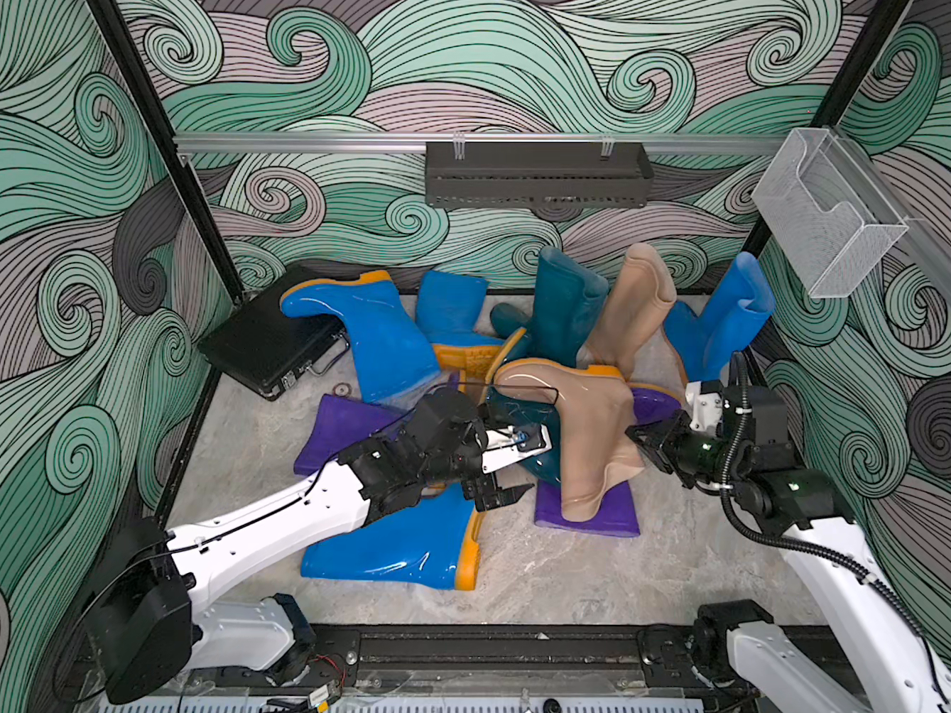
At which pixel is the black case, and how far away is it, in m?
(270, 349), 1.081 m
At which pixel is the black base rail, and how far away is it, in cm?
(511, 652), 76.5 cm
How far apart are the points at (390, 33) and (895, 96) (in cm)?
80.6
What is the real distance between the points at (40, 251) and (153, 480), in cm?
45.1
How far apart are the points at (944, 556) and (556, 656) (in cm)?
56.5
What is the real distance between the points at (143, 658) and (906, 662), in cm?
60.5
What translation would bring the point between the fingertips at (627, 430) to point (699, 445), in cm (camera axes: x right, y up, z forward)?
5.0, 0.3, -12.4
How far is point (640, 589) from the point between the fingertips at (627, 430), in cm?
26.5
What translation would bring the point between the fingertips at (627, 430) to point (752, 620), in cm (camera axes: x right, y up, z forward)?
11.3, -21.3, -13.0
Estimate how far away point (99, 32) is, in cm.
80.8
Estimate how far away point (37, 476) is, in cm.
69.4
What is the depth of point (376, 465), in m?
0.564
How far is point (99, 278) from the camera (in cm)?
80.8
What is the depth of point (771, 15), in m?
0.817
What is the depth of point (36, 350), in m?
0.690
